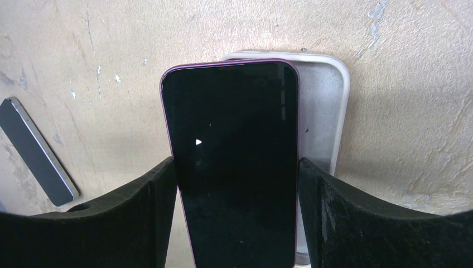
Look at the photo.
**Question:** What's the distance to the phone near (230,100) from the camera position?
**Answer:** About 5.0 inches

**Question:** Hey, is the hand aimed at the phone near (230,100) to within about 1 inch?
**Answer:** No

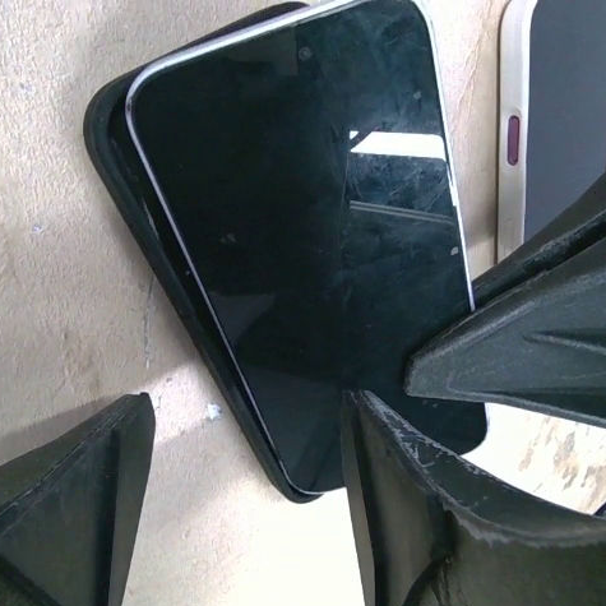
**Question:** What's the distance to the black phone case near (109,146) from the camera position?
**Answer:** About 4.9 inches

**Question:** Hey, is the hand aimed at the black phone case near (109,146) to within about 2 inches?
**Answer:** No

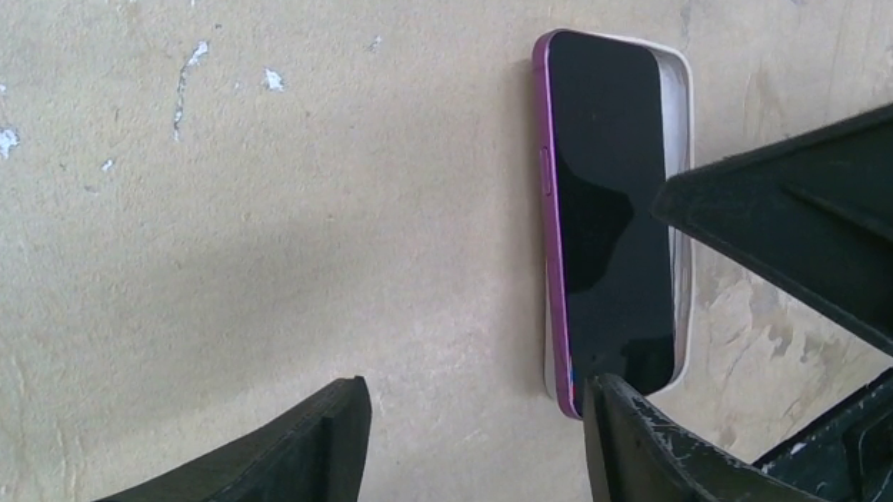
**Question:** What's the distance to the phone case near (672,63) from the camera position?
**Answer:** About 10.7 inches

